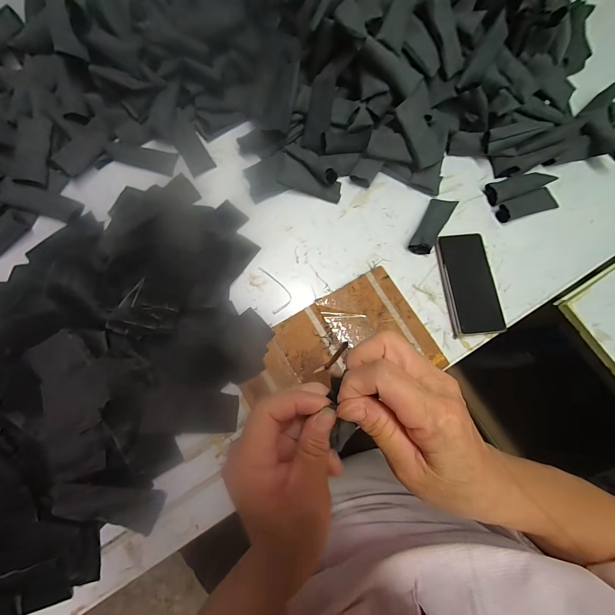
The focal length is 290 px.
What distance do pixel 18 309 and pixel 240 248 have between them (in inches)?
12.61

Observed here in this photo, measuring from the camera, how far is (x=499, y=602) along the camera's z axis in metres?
0.173

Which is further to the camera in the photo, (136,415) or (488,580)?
(136,415)

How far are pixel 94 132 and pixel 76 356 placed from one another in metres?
0.362

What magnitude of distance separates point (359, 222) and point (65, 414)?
1.577ft

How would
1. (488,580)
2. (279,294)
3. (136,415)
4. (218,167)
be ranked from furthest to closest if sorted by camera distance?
(218,167), (279,294), (136,415), (488,580)

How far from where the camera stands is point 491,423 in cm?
95.6

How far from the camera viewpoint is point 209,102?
1.592 feet

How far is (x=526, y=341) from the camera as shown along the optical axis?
0.747 m

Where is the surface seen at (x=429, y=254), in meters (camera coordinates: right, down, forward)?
(0.196, -0.085, 0.463)

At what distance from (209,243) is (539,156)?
570 mm

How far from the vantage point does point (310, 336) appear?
418mm

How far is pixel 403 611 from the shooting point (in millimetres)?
189

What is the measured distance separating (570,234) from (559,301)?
0.116 m

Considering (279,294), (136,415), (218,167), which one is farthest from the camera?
(218,167)

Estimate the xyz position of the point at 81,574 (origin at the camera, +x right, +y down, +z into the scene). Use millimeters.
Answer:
(-275, 325, 351)

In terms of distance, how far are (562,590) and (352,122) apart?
22.43 inches

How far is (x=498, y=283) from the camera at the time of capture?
1.490 feet

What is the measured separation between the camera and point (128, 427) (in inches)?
14.10

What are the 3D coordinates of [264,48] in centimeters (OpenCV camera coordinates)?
(-6.9, -41.2, 45.8)

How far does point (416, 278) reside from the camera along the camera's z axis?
1.496ft

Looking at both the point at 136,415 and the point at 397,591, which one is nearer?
the point at 397,591
